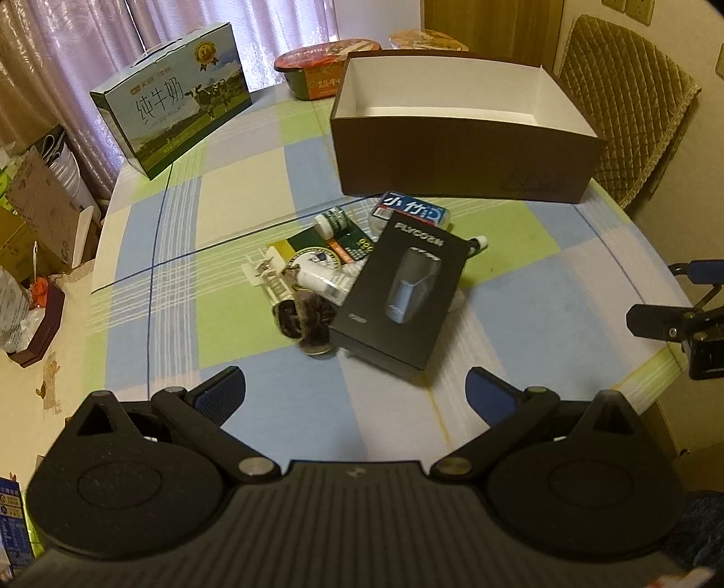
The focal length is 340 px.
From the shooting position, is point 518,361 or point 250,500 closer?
point 250,500

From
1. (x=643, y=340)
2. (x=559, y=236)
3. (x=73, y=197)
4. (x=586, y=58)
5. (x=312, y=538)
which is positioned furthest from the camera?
(x=73, y=197)

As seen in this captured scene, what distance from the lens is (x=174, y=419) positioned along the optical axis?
0.075 meters

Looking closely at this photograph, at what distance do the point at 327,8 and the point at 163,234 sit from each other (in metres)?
1.284

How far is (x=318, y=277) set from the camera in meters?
0.313

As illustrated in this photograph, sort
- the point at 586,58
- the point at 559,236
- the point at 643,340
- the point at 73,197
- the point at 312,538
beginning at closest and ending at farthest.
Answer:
the point at 312,538 < the point at 643,340 < the point at 559,236 < the point at 586,58 < the point at 73,197

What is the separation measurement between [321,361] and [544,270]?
261mm

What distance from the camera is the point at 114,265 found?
41.1cm

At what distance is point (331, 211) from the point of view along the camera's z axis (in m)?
0.378

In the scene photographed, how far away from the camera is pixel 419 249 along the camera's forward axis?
0.275 meters

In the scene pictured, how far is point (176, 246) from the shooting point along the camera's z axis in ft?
1.358

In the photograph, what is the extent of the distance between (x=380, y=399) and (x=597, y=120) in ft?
3.009

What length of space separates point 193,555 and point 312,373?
0.276m

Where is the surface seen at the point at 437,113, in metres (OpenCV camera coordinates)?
(0.138, -0.303, 0.511)

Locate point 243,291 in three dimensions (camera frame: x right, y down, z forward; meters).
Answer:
(-0.127, 0.002, 0.365)

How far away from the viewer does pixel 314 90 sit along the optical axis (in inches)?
21.72

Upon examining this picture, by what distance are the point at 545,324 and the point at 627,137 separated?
70.2 cm

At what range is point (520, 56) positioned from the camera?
0.724 meters

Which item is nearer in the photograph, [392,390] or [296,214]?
[392,390]

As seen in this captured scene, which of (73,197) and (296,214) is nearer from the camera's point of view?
(296,214)

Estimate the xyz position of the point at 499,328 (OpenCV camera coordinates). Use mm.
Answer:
(140, 38, 310)

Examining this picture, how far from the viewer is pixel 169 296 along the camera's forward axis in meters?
0.373

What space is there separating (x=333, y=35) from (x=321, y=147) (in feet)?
3.708
